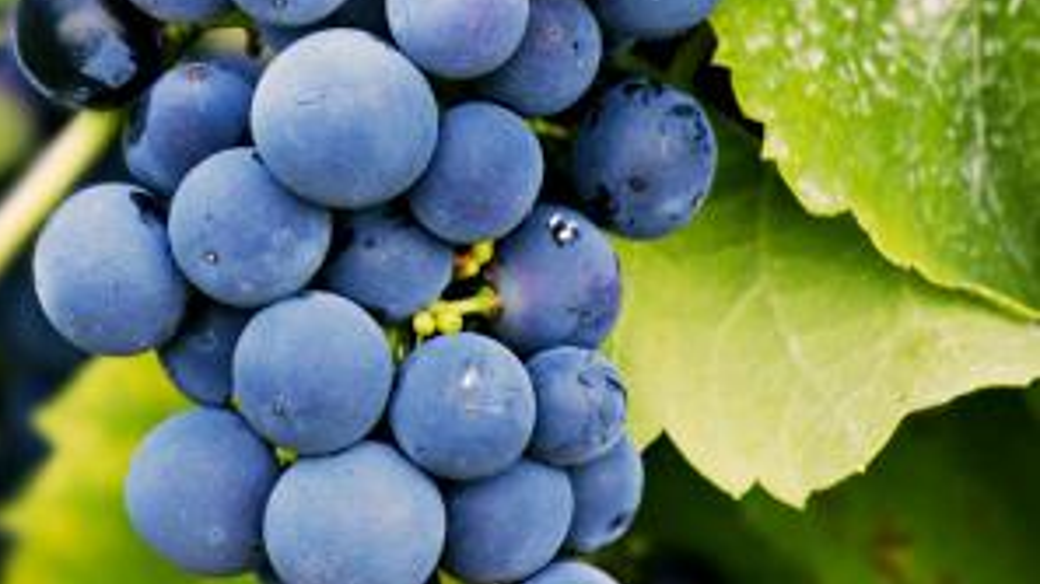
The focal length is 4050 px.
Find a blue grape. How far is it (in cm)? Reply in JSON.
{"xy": [344, 120], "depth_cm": 29.6}
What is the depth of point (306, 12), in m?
0.300
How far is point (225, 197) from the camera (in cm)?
29.9
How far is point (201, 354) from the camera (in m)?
0.308
